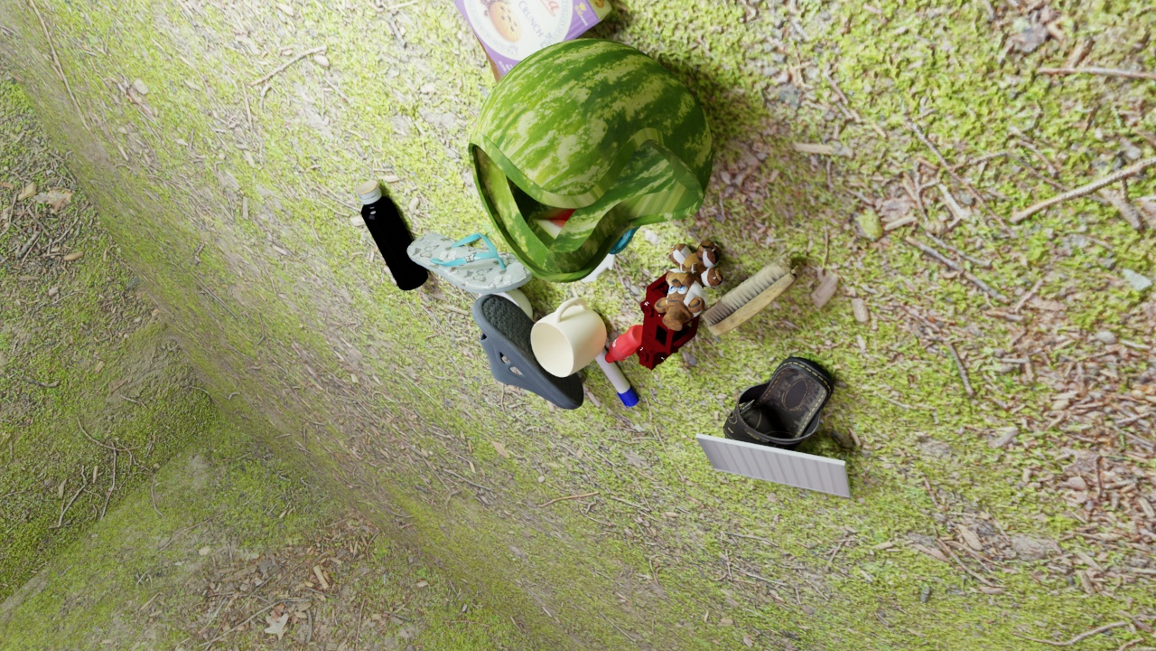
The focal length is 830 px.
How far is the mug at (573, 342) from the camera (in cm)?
131.1
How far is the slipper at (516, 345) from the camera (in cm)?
137.1
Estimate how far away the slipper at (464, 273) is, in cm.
137.2
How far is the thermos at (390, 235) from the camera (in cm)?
150.5
